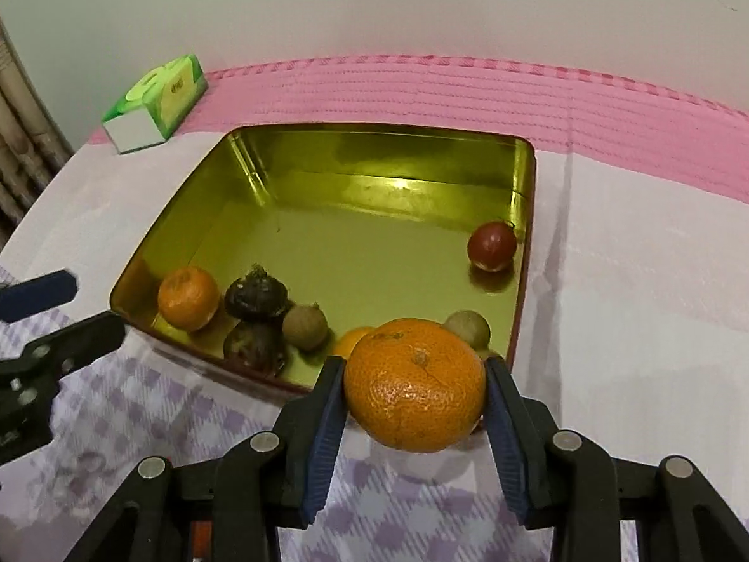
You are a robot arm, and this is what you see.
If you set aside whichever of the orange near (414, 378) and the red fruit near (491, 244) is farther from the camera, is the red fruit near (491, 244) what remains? no
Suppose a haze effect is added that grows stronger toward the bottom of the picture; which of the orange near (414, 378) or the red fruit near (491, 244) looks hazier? the orange
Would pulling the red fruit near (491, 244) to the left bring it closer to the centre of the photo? yes
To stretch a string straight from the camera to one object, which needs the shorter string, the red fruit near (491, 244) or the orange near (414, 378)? the orange
